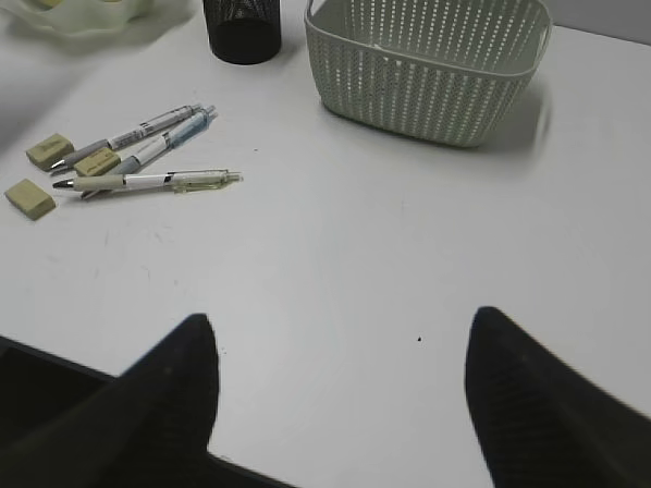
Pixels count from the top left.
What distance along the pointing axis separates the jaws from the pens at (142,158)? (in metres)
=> Roughly 0.348 m
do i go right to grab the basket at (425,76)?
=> Yes
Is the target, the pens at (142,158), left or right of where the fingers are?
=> Left
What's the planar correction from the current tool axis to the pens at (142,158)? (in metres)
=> Left 0.166 m and down 0.051 m
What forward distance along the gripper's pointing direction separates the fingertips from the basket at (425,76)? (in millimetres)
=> Roughly 350 mm
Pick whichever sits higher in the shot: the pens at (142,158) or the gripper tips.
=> The pens at (142,158)
